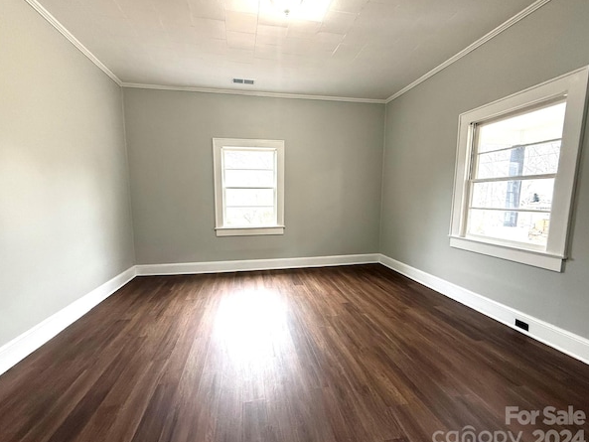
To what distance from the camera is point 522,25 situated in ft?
7.45

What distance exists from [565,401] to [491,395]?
41cm

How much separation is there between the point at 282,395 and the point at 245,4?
2982mm

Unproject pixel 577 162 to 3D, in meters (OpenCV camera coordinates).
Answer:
(2.12, -0.44, 1.93)

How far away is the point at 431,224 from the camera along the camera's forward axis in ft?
11.2

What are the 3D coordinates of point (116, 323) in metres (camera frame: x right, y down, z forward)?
(-1.77, 1.02, 2.42)

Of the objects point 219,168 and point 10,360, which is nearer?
point 10,360

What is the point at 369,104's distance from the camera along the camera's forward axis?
14.3 ft

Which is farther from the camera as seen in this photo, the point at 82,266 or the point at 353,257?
the point at 353,257

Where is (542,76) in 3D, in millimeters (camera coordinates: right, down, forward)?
(2070, -1199, 2156)

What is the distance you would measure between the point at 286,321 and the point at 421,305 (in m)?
1.59

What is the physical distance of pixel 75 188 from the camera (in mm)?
2554

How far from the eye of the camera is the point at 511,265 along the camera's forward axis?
241 cm

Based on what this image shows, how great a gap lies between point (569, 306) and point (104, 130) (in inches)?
197

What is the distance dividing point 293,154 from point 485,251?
9.53ft

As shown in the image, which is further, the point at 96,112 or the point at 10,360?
the point at 96,112

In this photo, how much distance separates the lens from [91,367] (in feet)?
5.86

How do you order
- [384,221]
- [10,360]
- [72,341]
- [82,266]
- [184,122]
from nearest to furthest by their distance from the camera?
[10,360], [72,341], [82,266], [184,122], [384,221]

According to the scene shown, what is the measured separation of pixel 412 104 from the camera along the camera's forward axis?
147 inches

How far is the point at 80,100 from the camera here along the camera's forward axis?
2.66 meters

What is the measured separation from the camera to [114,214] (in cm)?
332

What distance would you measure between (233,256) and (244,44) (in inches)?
114

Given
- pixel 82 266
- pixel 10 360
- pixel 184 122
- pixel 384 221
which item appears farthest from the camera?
pixel 384 221
